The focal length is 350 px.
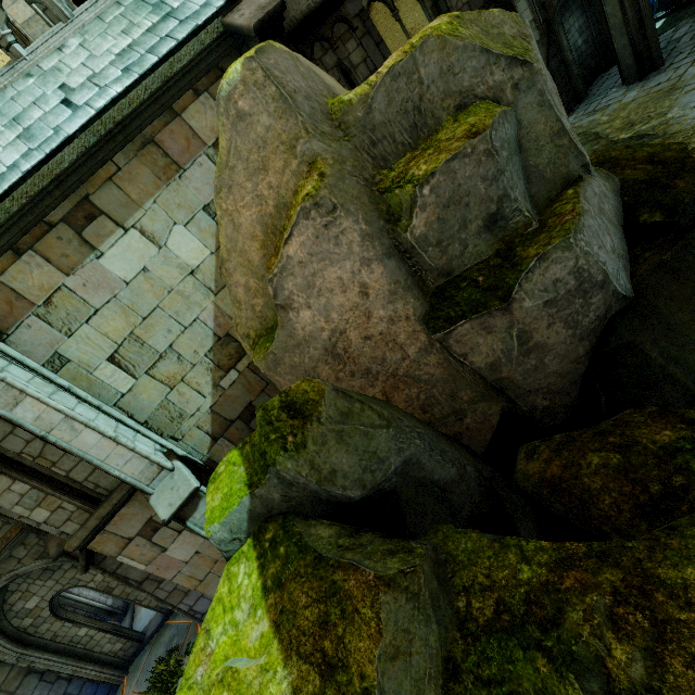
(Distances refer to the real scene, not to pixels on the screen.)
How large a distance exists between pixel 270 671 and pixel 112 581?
9745 millimetres

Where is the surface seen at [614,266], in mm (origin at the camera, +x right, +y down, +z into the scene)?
(3150, -956, 4105)

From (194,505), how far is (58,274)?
179 inches

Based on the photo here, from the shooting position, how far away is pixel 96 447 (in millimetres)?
5699

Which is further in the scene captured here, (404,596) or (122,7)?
(122,7)

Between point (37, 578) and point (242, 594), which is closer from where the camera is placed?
point (242, 594)

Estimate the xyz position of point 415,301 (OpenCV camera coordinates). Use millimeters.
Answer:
(880, -598, 4504)

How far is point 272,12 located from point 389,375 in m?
5.93

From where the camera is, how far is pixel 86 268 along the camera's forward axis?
5820 millimetres

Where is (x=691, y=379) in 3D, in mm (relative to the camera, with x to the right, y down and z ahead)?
(4084, 381, 4129)

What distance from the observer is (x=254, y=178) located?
15.1 feet

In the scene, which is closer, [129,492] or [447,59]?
[447,59]

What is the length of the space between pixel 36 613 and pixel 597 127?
24.4 m

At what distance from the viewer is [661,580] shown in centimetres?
204

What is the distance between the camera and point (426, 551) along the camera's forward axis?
2.80 meters

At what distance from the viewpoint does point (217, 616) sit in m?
3.16

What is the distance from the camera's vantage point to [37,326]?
5676mm

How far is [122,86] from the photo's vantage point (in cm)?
532

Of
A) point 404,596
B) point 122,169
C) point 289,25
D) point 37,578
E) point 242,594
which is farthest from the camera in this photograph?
point 37,578

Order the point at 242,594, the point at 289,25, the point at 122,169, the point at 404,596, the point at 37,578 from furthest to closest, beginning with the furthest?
the point at 37,578, the point at 289,25, the point at 122,169, the point at 242,594, the point at 404,596

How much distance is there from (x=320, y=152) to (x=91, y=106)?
3.86 meters

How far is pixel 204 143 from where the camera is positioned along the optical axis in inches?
246

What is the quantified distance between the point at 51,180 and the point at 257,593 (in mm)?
6287
